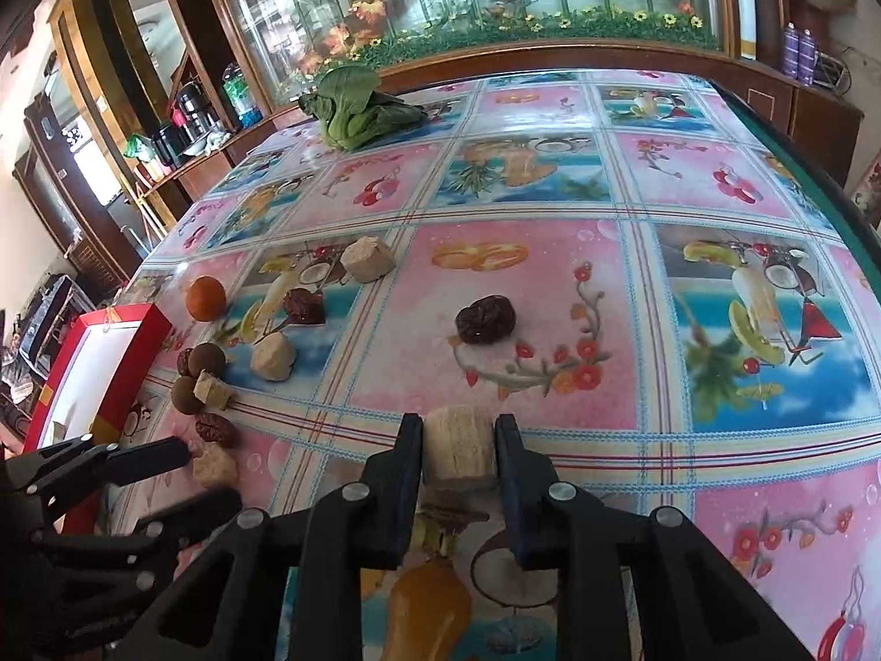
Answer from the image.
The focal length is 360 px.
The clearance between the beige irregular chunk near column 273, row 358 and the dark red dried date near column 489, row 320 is 8.6 cm.
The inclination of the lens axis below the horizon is 49°.
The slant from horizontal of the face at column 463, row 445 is 12°.
